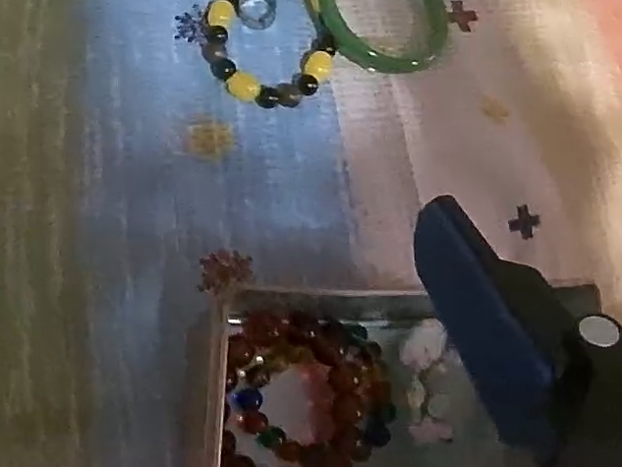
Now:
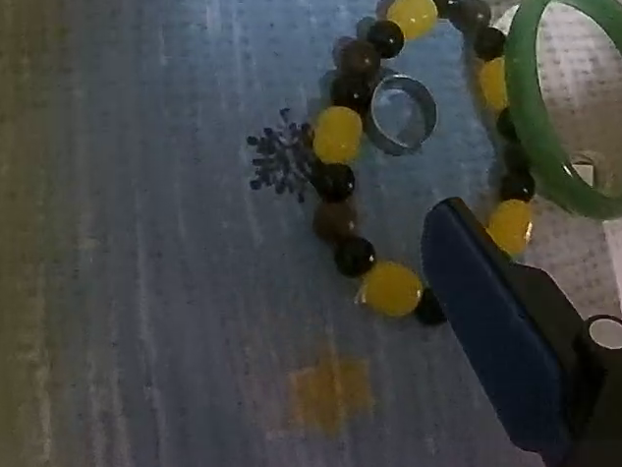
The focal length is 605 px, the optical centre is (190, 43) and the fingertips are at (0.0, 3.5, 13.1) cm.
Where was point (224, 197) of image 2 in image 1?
[159, 43]
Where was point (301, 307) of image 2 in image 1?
[196, 96]
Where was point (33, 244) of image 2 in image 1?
[63, 56]
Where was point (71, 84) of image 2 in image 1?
out of view
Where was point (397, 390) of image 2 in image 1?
[249, 143]
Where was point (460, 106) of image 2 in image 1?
[297, 9]
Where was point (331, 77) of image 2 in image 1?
out of view
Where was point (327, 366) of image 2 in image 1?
[210, 126]
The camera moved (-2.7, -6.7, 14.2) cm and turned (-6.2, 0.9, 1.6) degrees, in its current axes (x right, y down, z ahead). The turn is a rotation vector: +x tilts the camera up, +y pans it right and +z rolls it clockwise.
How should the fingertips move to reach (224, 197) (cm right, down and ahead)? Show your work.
Same point in image 1: (159, 43)
Lens distortion: small
Corrected for the turn = (159, 43) rotated by (6.2, -0.9, -1.6) degrees = (148, -22)
Shift in y = -22 - 197 = -219 px
Pixels from centre = -22 - 43 = -65 px
Depth = (focal length * move down - pixels from centre * move ahead) / shift = (605 * (-6.7) - (-65) * 14.2) / (-219) = (-4053.5 - (-923)) / (-219) = -3130.5 / (-219) = 14.3 cm
Right of the camera = (x - centre x) * depth / focal length = (224 - 190) * 14.3 / 605 = 0.8 cm
Down from the camera = (y - centre y) * depth / focal length = (197 - 43) * 14.3 / 605 = 3.6 cm
Offset = (right, down, depth) - fingertips = (0.8, 3.6, 14.3) - (0.0, 3.5, 13.1) = (0.8, 0.1, 1.2) cm
Is that point where the fingertips would close? maybe
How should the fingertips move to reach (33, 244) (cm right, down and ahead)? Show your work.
Same point in image 1: (63, 56)
Lens distortion: large, but it mostly cancels out here
Corrected for the turn = (63, 56) rotated by (6.2, -0.9, -1.6) degrees = (52, -6)
Shift in y = -6 - 244 = -250 px
Pixels from centre = -6 - 43 = -49 px
Depth = (focal length * move down - pixels from centre * move ahead) / shift = (605 * (-6.7) - (-49) * 14.2) / (-250) = (-4053.5 - (-695.8)) / (-250) = -3357.7 / (-250) = 13.4 cm
Right of the camera ~ -3.7 cm
Down from the camera ~ 4.7 cm
Offset = (right, down, depth) - fingertips = (-3.7, 4.7, 13.4) - (0.0, 3.5, 13.1) = (-3.7, 1.2, 0.3) cm
Is that point where the fingertips would close? maybe
